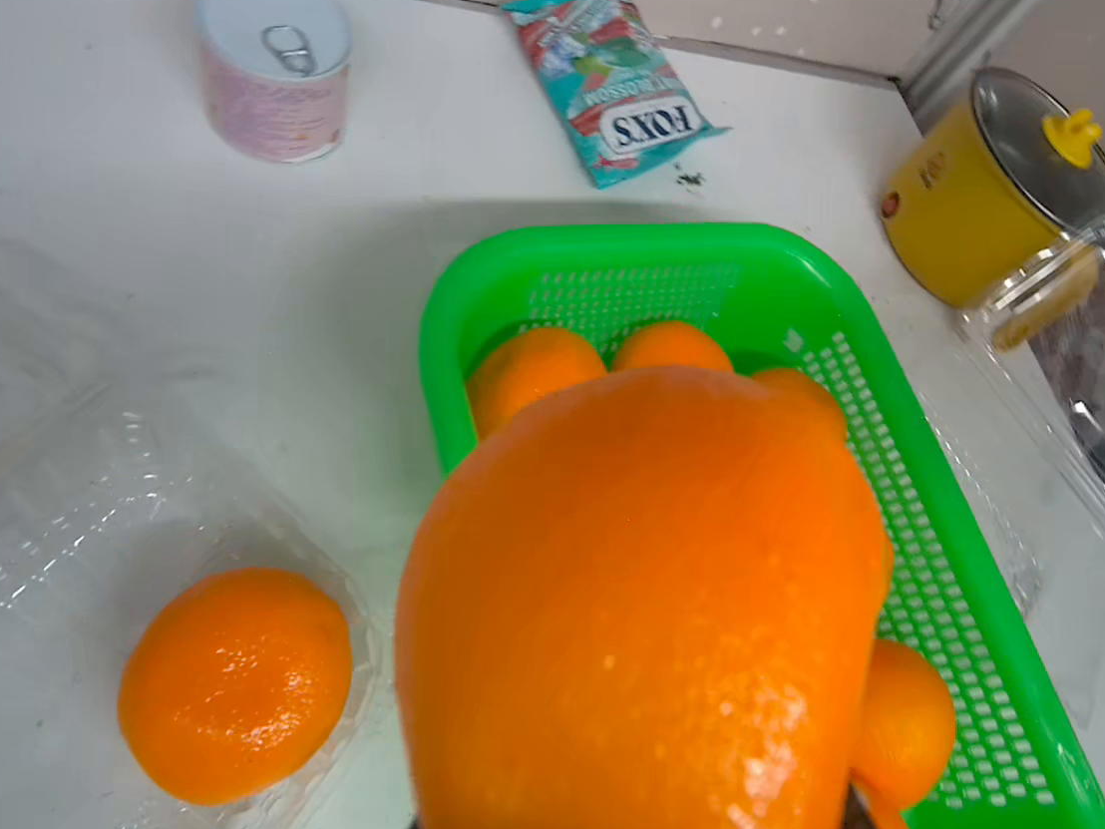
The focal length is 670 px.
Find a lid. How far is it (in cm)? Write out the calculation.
Location: (1075, 191)
Endpoints: (992, 67), (1098, 215)
Span in the image = sqrt((1098 - 992)**2 + (215 - 67)**2) = 182 px
True span ~ 14.7 cm
Depth = focal length * true span / span in the image = 670 * 14.7 / 182 = 54.1 cm
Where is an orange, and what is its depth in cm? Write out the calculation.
Location: (237, 672)
Endpoints: (162, 609), (309, 756)
Span in the image = sqrt((309 - 162)**2 + (756 - 609)**2) = 208 px
True span ~ 7.1 cm
Depth = focal length * true span / span in the image = 670 * 7.1 / 208 = 22.9 cm
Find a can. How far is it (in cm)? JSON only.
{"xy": [271, 20], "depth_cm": 35.6}
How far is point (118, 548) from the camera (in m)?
0.28
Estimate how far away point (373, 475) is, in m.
0.34
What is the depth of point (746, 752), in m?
0.06
